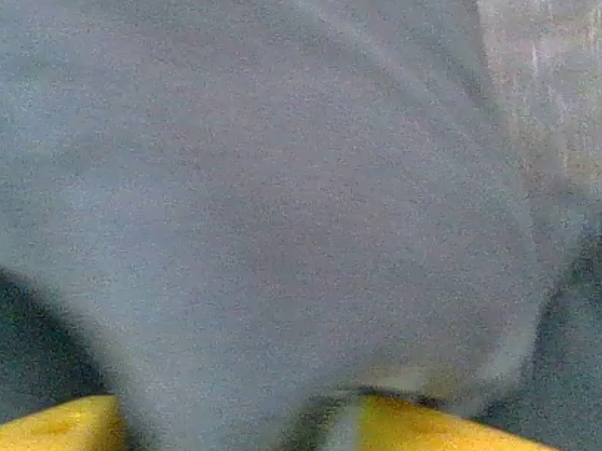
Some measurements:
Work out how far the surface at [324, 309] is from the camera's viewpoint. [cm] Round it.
8 cm
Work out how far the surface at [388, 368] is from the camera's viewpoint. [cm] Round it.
8 cm
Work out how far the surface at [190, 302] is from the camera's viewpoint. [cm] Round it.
7 cm
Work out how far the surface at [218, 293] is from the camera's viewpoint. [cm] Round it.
7 cm
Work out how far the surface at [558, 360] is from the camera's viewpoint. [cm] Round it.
19 cm
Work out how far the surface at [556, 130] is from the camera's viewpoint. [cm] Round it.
21 cm
